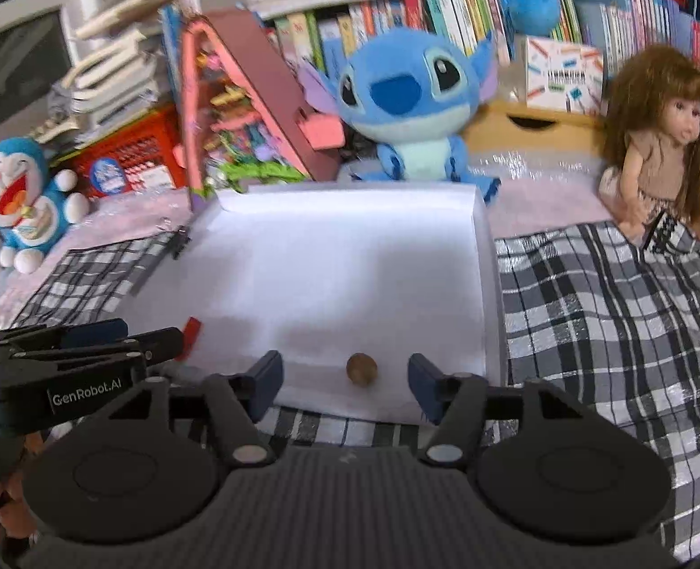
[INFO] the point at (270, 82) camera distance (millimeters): 299
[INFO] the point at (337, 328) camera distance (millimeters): 243
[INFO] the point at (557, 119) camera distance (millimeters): 335
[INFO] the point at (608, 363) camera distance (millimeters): 178
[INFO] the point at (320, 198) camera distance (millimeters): 342
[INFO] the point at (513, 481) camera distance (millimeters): 46
